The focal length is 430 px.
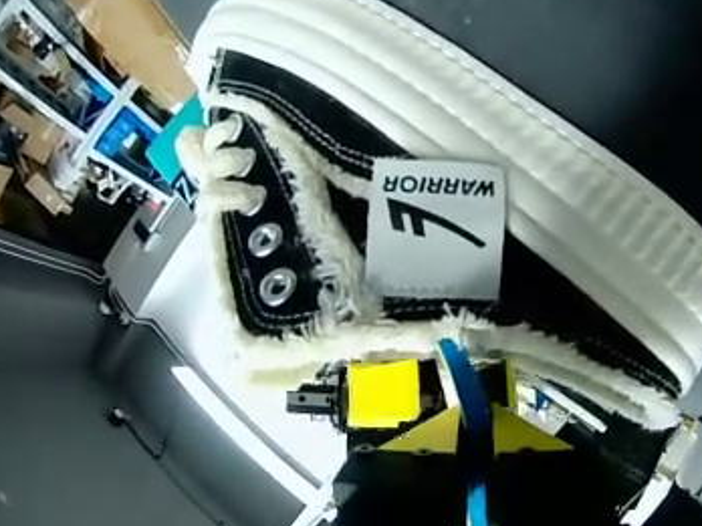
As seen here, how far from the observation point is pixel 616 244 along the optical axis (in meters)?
0.092

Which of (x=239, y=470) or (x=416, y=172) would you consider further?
(x=239, y=470)

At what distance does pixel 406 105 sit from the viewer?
0.365 ft

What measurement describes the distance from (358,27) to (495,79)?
46 mm

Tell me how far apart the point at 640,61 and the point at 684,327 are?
0.237 ft

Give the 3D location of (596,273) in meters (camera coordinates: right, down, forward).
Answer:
(0.061, 0.003, 0.094)

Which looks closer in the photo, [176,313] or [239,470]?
[239,470]

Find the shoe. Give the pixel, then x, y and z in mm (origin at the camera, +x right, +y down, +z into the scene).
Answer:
(483, 234), at (33, -7, 103)

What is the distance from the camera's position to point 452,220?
10.6cm

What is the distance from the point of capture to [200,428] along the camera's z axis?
3218 millimetres

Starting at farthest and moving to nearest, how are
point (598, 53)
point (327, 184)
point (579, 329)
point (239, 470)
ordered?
point (239, 470)
point (327, 184)
point (579, 329)
point (598, 53)

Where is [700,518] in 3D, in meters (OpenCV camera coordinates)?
(1.063, 0.901, 0.847)

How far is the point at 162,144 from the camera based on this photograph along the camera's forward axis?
532 millimetres

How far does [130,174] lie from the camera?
2.803 meters

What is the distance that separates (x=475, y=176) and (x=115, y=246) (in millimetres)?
4170

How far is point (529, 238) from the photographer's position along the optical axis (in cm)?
10.1

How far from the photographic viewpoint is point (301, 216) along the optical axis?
0.129 m
